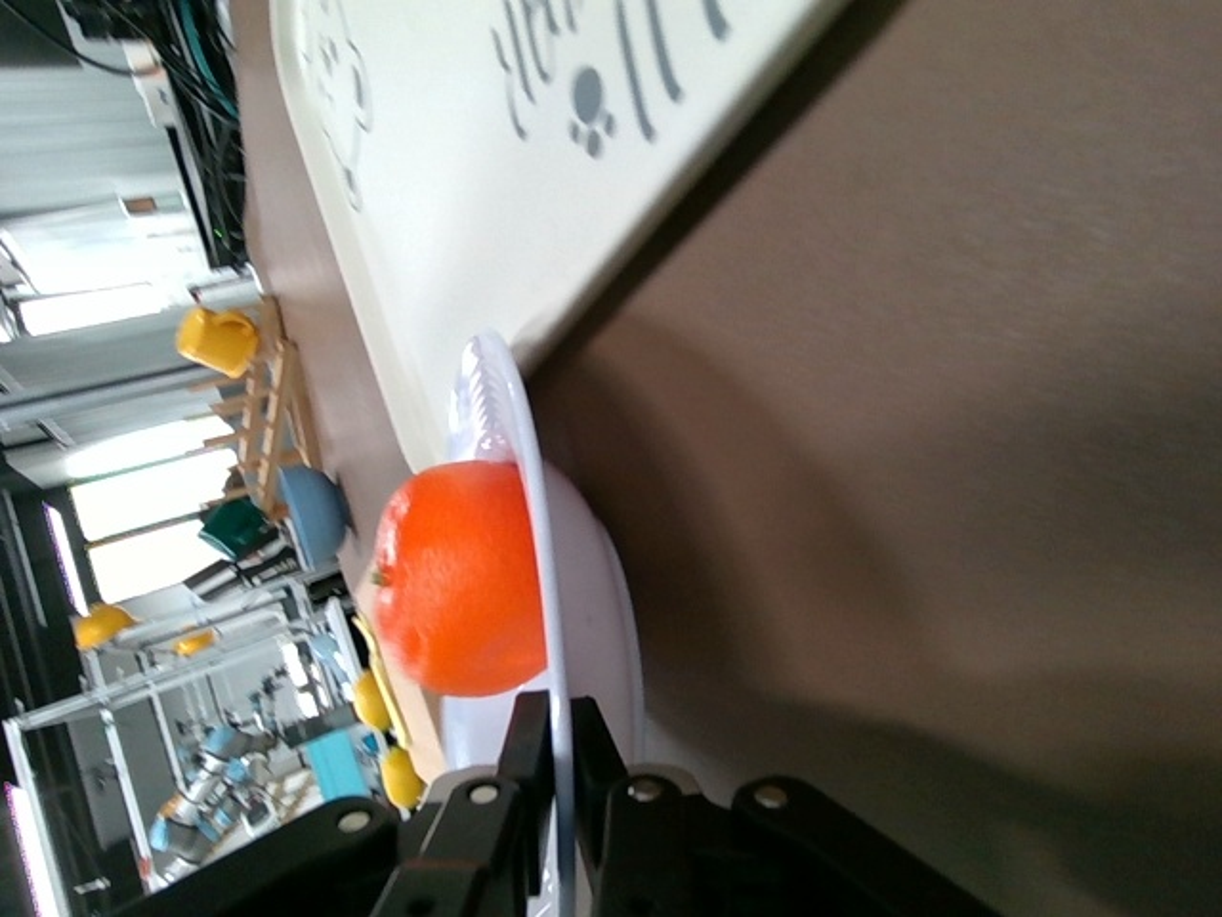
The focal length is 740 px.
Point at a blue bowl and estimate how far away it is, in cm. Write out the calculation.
Position in the image: (316, 501)
Edge pixels: (304, 467), (331, 558)
Size in the image = sqrt((331 - 304)^2 + (558 - 467)^2) = 95 px
Real size ≈ 11.8 cm
Distance from the camera = focal length * real size / size in the image = 740 * 11.8 / 95 = 91.9 cm
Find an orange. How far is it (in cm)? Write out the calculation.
Position in the image: (461, 606)
Edge pixels: (438, 467), (469, 694)
Size in the image = sqrt((469 - 438)^2 + (694 - 467)^2) = 229 px
Real size ≈ 6.2 cm
Distance from the camera = focal length * real size / size in the image = 740 * 6.2 / 229 = 20.0 cm
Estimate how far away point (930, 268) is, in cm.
10.7
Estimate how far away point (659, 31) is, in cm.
14.0
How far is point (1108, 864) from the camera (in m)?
0.108
